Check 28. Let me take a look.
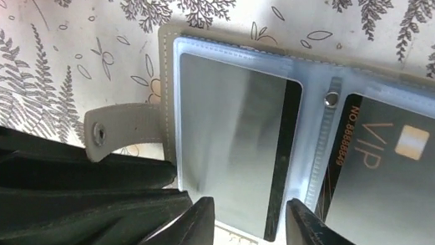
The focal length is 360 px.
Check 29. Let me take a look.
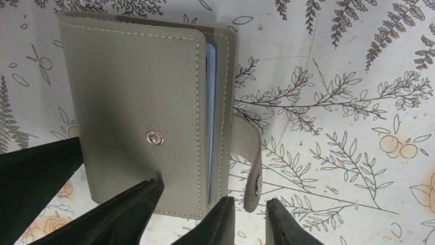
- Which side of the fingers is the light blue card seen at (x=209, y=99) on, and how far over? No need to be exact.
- 0.02 meters left
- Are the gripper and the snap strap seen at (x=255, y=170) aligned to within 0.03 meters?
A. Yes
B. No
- A. Yes
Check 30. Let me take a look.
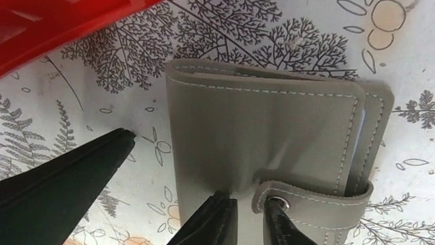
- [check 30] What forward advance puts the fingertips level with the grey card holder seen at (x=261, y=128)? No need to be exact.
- 0.02 meters
